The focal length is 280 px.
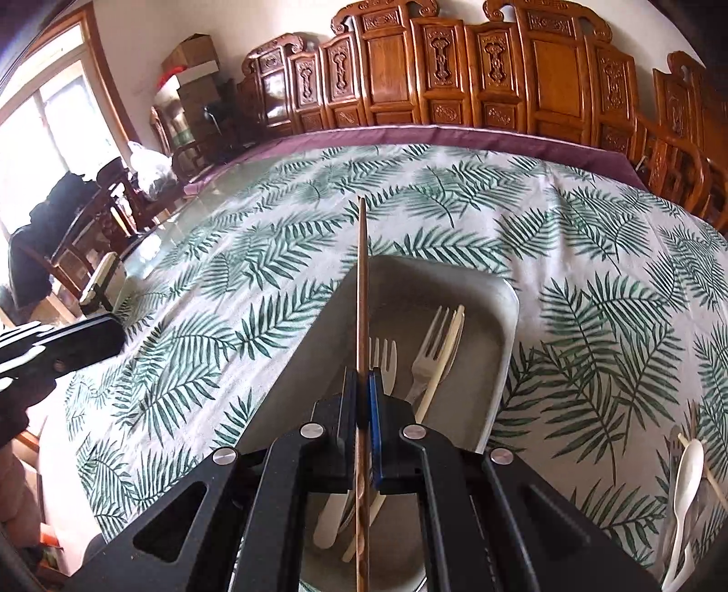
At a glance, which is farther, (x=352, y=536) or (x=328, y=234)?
(x=328, y=234)

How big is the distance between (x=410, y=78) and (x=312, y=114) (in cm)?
55.9

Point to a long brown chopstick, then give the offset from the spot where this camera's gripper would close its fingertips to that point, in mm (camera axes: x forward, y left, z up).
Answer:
[363, 292], offset (17, 1, 44)

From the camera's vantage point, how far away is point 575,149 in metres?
0.63

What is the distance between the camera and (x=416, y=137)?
2.761 feet

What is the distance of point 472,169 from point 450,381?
13.95 inches

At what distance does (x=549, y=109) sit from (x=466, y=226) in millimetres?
929

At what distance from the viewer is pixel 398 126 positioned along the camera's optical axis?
3.163 feet

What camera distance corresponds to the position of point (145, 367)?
0.872 ft

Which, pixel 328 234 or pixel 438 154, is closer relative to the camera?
pixel 328 234

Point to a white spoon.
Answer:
(685,483)

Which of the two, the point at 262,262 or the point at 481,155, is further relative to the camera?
the point at 481,155

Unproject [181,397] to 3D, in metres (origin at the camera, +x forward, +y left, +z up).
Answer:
(0.228, 0.181, -0.090)

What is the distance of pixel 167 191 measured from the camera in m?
1.29

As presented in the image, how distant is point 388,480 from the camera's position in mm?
66

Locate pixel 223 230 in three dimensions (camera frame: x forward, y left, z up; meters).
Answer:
(0.427, 0.238, 0.132)

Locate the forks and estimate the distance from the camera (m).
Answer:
[428, 360], 0.197 m

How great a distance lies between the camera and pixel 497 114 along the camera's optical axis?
0.79m

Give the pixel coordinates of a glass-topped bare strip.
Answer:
(182, 228)

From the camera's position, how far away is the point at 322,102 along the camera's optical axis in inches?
43.88

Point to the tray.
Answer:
[508, 328]
